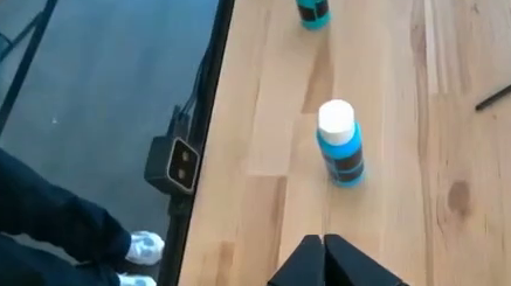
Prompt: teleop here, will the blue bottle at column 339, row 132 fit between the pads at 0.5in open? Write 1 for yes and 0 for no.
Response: 0

